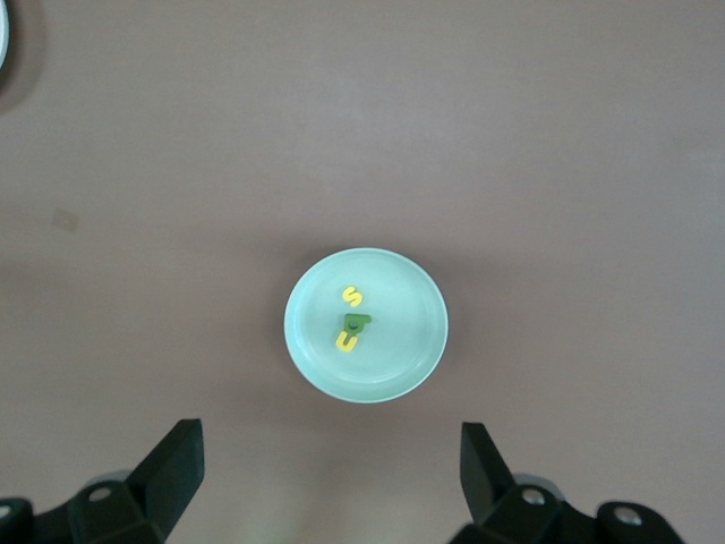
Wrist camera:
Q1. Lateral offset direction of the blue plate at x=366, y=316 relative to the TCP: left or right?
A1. right

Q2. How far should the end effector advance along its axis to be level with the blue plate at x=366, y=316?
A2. 0.38m

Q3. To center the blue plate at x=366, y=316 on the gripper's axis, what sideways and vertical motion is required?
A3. right: 0.02m, then down: 0.04m

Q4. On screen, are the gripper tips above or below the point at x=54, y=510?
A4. above

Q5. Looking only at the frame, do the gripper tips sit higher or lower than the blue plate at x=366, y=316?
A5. lower

